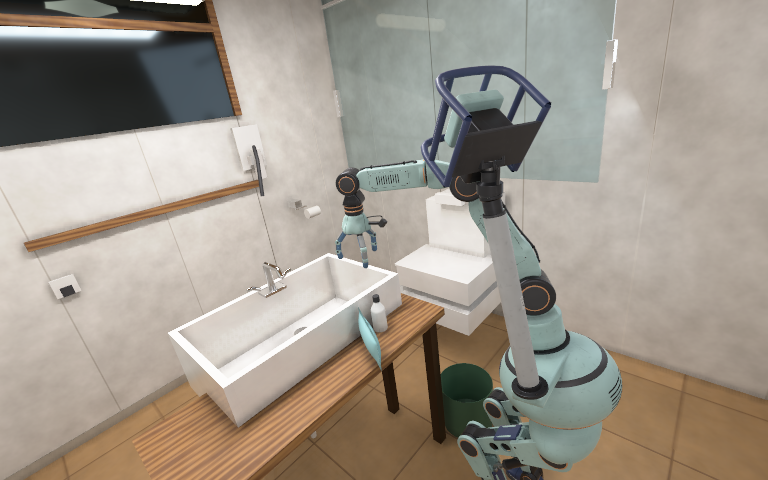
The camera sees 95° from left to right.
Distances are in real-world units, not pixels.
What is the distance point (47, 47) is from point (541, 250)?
109.03 inches

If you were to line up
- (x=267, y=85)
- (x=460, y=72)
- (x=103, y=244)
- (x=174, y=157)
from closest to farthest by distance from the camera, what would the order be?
(x=460, y=72)
(x=103, y=244)
(x=174, y=157)
(x=267, y=85)

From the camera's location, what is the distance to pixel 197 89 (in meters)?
2.112

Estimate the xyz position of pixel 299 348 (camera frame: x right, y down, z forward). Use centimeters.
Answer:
(-27.6, 35.4, 115.3)

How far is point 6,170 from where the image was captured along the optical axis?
1614 mm

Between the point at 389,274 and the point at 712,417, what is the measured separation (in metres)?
1.686

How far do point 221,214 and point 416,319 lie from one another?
1.622m

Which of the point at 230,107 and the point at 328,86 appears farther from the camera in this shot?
the point at 328,86

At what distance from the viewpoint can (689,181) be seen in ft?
5.286

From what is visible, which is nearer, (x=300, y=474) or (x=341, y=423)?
(x=300, y=474)

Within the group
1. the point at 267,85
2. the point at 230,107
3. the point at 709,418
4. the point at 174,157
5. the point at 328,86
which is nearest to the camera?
the point at 709,418

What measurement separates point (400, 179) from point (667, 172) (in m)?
1.440

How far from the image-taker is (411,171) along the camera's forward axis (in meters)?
0.995

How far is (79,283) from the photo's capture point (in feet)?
6.145

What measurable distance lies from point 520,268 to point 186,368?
120.1cm

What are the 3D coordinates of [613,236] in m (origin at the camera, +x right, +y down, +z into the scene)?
(1.238, -0.019, 1.904)

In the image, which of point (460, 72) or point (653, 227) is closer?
point (460, 72)

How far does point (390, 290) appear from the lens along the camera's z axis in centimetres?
145.7

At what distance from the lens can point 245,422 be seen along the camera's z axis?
1046 millimetres

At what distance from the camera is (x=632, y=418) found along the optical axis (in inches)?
67.37

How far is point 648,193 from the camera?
173.1cm

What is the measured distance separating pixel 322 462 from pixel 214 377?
981 mm

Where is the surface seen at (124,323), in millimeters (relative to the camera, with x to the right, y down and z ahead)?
(-1510, 486, 2054)
